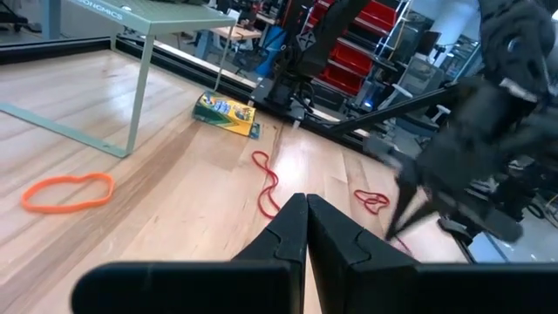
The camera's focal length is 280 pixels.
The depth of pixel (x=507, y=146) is 27.1 cm.
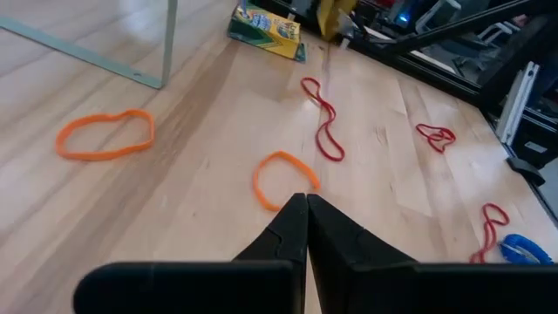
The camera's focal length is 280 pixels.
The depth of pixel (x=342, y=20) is 51.5 cm.
